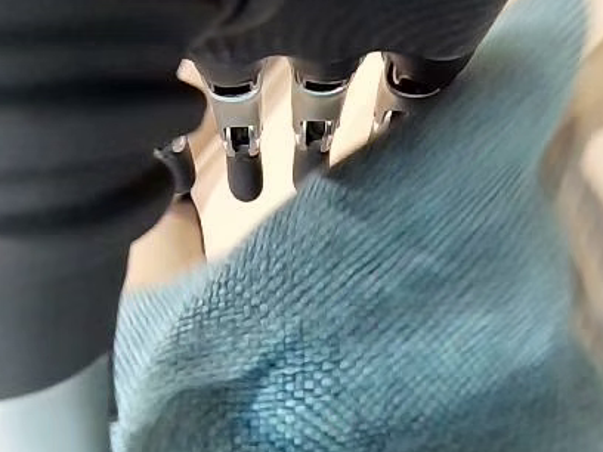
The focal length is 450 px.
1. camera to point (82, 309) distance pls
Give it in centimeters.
Looks like 5.6 centimeters.
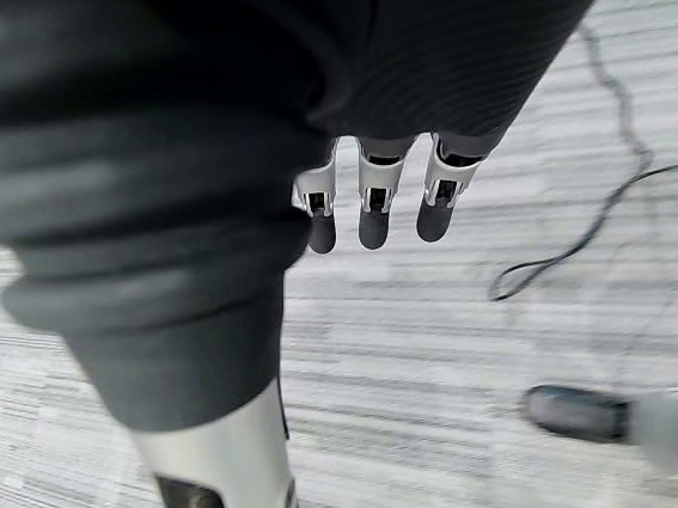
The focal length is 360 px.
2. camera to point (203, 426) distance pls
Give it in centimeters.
Looks like 6.3 centimeters.
